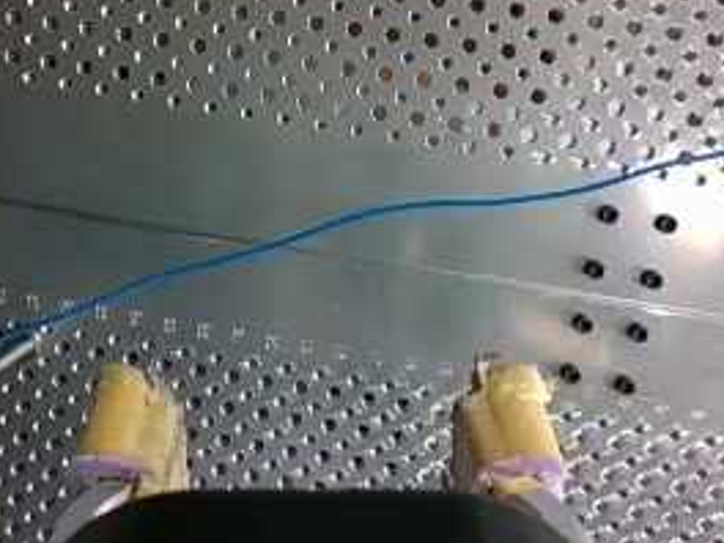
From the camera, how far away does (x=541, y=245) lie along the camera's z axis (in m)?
0.45

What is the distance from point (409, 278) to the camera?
458 mm

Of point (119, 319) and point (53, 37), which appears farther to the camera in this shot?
point (119, 319)

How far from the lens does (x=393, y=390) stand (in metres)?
0.47

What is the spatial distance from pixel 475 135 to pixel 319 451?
19.9 centimetres

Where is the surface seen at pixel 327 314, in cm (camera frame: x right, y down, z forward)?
(-1.9, 2.4, 46.3)

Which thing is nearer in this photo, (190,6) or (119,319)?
(190,6)

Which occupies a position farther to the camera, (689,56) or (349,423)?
(349,423)

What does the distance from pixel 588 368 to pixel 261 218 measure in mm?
199

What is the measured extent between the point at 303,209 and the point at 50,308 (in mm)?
157

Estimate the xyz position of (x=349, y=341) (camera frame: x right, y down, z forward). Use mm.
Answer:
(-7, 40, 466)

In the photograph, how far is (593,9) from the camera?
16.78 inches

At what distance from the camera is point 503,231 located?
1.480 feet

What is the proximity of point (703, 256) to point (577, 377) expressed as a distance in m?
0.09

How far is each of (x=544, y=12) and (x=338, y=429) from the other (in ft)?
0.82

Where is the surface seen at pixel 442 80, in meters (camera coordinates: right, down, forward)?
(0.042, -0.100, 0.435)

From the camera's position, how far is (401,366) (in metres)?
0.47

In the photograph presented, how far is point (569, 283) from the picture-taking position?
0.46 m

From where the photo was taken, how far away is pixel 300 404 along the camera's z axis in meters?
0.47

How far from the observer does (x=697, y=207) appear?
17.59 inches

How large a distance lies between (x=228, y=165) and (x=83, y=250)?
9.7 centimetres
